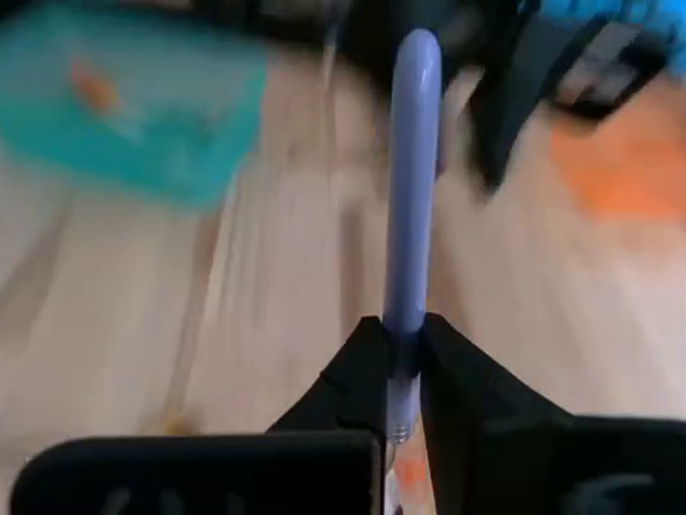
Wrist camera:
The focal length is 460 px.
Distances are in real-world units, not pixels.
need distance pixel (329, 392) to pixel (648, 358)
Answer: Roughly 32.7 centimeters
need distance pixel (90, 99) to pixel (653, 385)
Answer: Roughly 49.5 centimeters
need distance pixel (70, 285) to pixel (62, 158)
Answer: Roughly 10.1 centimeters
